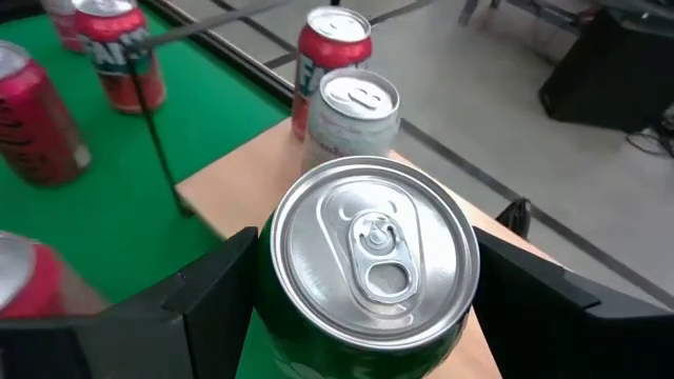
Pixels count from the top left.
How close are the fingertips to the green canned beverage at [368, 253], distance-wise, in millimeters? -> 25 mm
